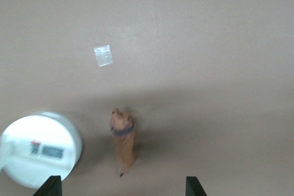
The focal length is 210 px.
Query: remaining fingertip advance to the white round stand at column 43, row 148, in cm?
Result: That'd be 16.3 cm.
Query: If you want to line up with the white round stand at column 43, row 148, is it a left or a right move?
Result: Left, no doubt.
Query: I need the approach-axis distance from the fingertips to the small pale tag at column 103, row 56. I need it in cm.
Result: 18.2 cm.
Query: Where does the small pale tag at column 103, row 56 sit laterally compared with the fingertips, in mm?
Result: For the small pale tag at column 103, row 56: 44 mm to the left.
